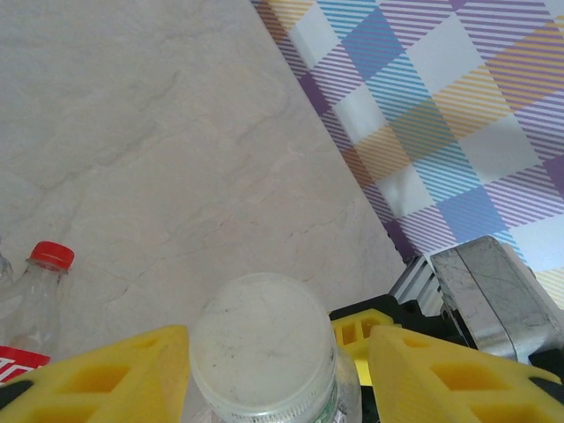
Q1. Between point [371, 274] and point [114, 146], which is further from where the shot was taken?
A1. Point [371, 274].

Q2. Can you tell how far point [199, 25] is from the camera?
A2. Roughly 21.0 in.

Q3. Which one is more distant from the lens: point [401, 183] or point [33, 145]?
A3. Point [401, 183].

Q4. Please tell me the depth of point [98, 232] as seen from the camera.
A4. Roughly 13.6 in.

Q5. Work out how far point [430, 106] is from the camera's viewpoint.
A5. Roughly 23.1 in.

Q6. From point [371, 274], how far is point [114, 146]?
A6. Roughly 17.1 in.

